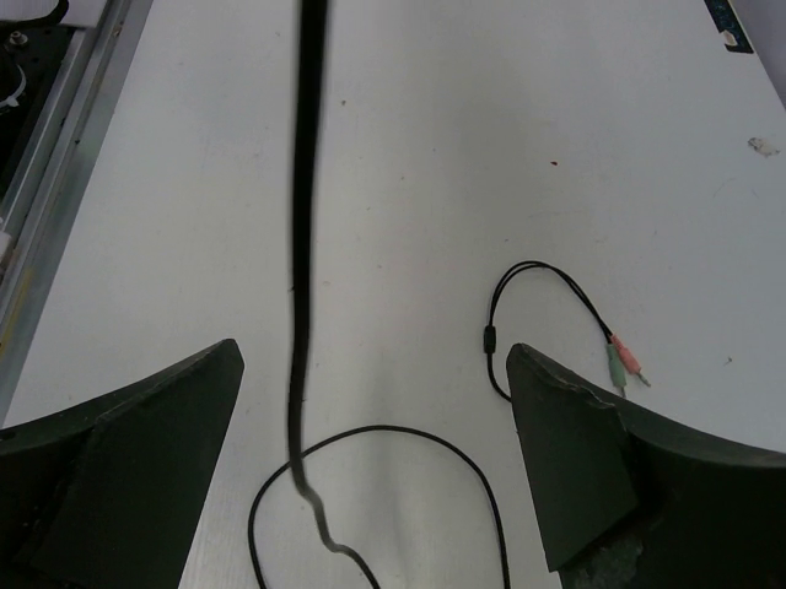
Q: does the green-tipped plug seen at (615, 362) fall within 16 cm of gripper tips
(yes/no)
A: No.
